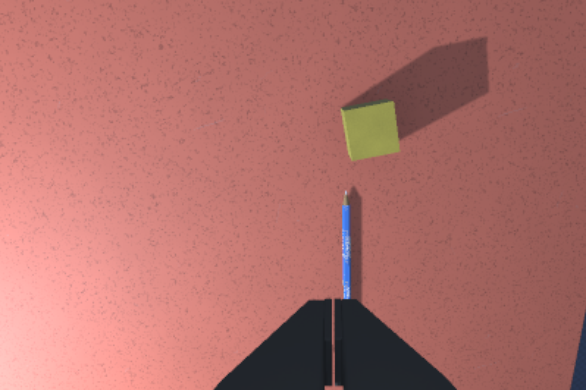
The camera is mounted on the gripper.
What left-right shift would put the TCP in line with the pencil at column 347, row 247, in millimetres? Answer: 15 mm to the right
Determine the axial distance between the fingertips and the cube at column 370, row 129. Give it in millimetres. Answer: 244 mm
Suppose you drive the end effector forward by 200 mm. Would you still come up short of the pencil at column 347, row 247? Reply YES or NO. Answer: YES
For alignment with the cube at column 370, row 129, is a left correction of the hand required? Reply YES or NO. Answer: NO
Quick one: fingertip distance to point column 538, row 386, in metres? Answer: 0.449 m
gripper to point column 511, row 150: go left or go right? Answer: right
